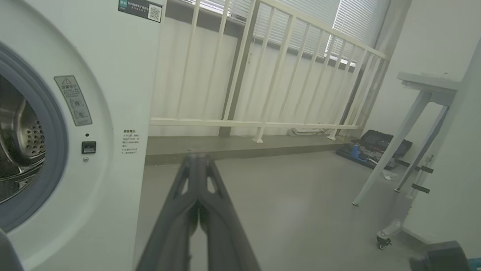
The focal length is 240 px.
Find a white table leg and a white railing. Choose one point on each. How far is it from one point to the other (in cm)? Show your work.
White table leg: at (423, 97), depth ≈ 118.9 cm
White railing: at (326, 99), depth ≈ 208.9 cm
Gap across the image ≈ 13.5 cm
Depth gap = 208.9 - 118.9 = 90.0 cm
Total distance = √(gap across the image² + depth gap²) = √(13.5² + 90.0²) = 91.0 cm
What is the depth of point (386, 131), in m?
2.34
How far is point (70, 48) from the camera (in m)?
0.34
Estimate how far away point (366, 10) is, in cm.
192.0
